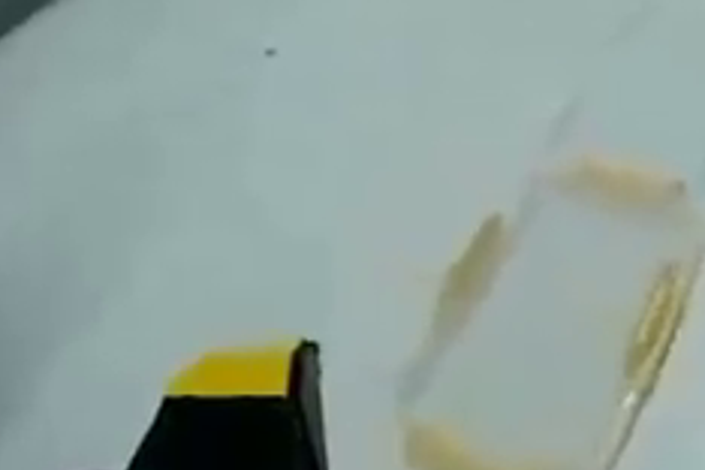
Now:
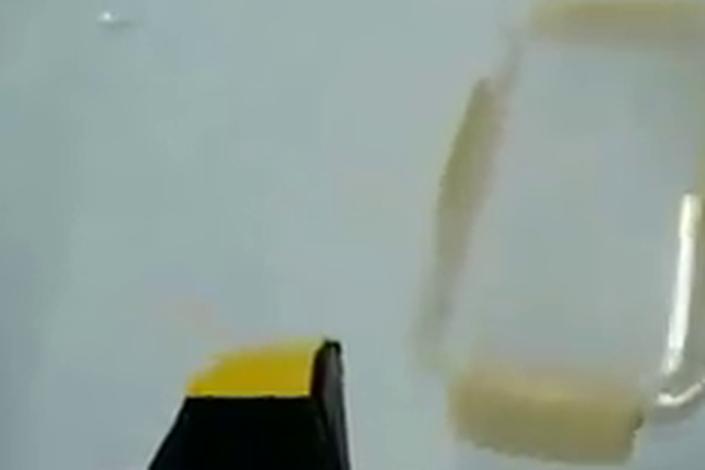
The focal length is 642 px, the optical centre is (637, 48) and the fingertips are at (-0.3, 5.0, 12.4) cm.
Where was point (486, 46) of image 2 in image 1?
[515, 184]
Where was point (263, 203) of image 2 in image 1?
[305, 258]
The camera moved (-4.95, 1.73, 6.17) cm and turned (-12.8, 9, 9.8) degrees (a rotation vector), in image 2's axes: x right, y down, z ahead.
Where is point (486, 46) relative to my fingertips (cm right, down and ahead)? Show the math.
Same point in image 1: (515, 184)
Lens distortion: small
Corrected for the turn = (515, 184) rotated by (12.8, -9, -9.8) degrees = (425, 69)
Disparity in x = 425 - 486 = -61 px
Pixels from centre = 425 - 637 = -212 px
Depth = (focal length * move right - pixels from centre * move ahead) / disparity = (642 * (-4.95) - (-212) * 6.17) / (-61) = (-3177.9 - (-1308.04)) / (-61) = -1869.86 / (-61) = 30.7 cm
Right of the camera = (x - centre x) * depth / focal length = (486 - 637) * 30.7 / 642 = -7.2 cm
Down from the camera = (y - centre y) * depth / focal length = (46 - 48) * 30.7 / 642 = -0.1 cm
From the fingertips = (right, down, depth) - fingertips = (-7.2, -0.1, 30.7) - (-0.3, 5.0, 12.4) = (-6.9, -5.1, 18.3) cm
Would closing now pinch that exact spot? no
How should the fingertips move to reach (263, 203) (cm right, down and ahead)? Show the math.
Same point in image 1: (305, 258)
Lens distortion: too large to triangulate
Depth by eye ≈ 25.5 cm
Right of the camera ≈ -17.3 cm
Down from the camera ≈ 7.2 cm
From the fingertips = (right, down, depth) - fingertips = (-17.3, 7.2, 25.5) - (-0.3, 5.0, 12.4) = (-17.0, 2.2, 13.1) cm
Would closing now pinch that exact spot? no
